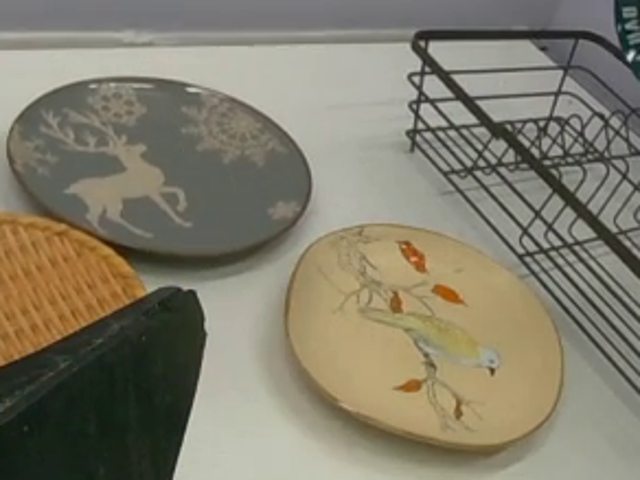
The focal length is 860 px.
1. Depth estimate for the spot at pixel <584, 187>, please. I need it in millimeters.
823
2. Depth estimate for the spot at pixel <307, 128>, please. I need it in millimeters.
769
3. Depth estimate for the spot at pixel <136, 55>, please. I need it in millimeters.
787
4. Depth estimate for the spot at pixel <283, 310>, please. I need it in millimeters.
591
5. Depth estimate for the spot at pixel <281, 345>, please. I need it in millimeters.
567
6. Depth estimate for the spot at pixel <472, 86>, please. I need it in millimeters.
917
